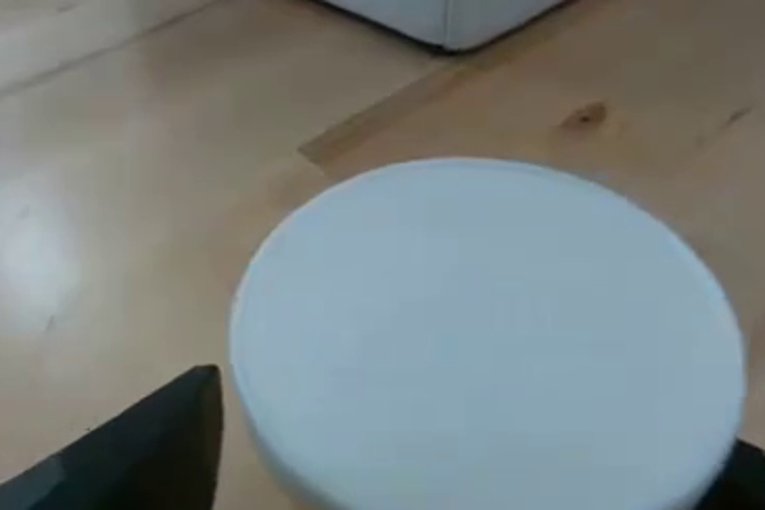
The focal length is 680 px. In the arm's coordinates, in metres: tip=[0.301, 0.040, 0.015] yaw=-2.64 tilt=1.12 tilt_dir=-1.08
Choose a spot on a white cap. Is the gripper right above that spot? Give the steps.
White cap: pixel (485, 356)
Going straight down, the gripper lands at: (392, 397)
Offset right in the picture ≈ 0.004 m
Offset up in the picture ≈ -0.022 m (as if seen from straight overhead; perspective puts the point's pixel above the landing spot)
Picture right, in the arm's axes = (cos(yaw), sin(yaw)) = (cos(-2.64), sin(-2.64)) = (-0.877, -0.481)
Picture up, in the arm's axes = (-sin(yaw), cos(yaw)) = (0.481, -0.877)
Move = offset right × picture right + offset up × picture up = 0.004 × (-0.877, -0.481) + (-0.022) × (0.481, -0.877) = (-0.014, 0.017) m
Goal = tip + move = (0.301, 0.040) + (-0.014, 0.017) = (0.287, 0.057) m
Distance to move = √((-0.014)² + 0.017²) = 0.022 m
Lined up (within 0.02 m)? 0.022 ≥ 0.02, so no
